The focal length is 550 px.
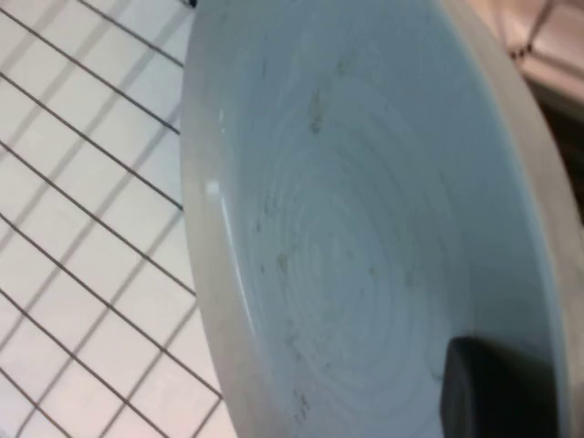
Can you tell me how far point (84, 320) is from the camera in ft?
1.259

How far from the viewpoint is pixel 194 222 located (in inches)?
9.83

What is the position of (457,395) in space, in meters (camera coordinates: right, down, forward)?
(0.031, 0.031, 0.100)

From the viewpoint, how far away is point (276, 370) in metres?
0.236

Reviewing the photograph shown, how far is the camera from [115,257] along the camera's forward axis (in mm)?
383

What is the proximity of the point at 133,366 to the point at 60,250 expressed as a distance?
0.337 feet

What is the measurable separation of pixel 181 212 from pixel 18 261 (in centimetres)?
13.4

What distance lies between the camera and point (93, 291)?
385 millimetres

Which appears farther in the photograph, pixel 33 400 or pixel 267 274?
pixel 33 400

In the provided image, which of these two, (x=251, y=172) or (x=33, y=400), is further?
(x=33, y=400)

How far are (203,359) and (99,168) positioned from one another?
15.8 centimetres

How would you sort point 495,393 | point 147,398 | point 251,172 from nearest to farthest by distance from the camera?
point 495,393
point 251,172
point 147,398

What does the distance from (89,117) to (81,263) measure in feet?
0.352

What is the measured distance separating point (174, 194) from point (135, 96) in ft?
0.268

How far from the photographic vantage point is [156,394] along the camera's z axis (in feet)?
1.160

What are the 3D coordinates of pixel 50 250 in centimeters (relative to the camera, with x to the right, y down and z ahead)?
(-16.9, 1.8, 40.1)

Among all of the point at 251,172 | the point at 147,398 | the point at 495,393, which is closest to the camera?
the point at 495,393

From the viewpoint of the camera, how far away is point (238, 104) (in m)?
0.217

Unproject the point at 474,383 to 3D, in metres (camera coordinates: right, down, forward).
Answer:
(0.032, 0.026, 0.093)

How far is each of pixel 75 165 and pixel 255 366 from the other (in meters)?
0.239

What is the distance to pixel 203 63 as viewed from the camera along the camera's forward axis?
219 millimetres

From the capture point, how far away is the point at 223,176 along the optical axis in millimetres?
237

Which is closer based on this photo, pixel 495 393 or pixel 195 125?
pixel 495 393
